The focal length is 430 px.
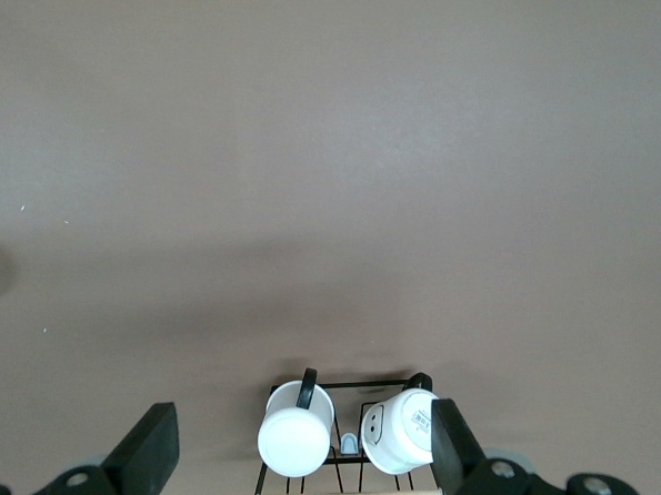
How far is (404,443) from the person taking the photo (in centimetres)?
48.9

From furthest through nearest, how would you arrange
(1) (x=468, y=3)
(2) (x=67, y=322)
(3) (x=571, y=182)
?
(2) (x=67, y=322) → (3) (x=571, y=182) → (1) (x=468, y=3)

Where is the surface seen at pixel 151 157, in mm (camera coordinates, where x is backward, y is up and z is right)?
(-600, 126, -249)

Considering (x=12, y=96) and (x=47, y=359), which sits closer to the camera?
(x=12, y=96)

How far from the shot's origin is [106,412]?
2.170 ft

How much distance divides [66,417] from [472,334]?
639 mm

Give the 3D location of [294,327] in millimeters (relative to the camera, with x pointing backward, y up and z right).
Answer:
(-638, -120, -53)

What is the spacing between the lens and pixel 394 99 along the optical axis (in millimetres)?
584

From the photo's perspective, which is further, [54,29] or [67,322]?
[67,322]

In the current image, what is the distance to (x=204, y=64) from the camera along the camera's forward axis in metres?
0.58

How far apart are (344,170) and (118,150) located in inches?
12.49

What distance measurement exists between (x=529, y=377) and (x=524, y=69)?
447 millimetres

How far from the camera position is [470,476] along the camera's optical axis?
0.342ft

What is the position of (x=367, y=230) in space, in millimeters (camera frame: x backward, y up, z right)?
(-613, 24, 52)

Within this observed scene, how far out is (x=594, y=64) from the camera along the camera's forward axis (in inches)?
22.54

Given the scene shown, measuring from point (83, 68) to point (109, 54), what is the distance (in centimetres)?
4.0

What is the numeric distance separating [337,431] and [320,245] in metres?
0.27

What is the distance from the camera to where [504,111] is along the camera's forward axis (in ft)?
1.92

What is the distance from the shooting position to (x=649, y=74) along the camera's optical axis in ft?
1.88

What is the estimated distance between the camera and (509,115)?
58.5 cm

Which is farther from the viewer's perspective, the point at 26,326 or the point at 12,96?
the point at 26,326

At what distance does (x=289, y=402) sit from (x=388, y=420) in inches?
4.86

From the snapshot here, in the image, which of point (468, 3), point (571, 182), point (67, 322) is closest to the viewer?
point (468, 3)
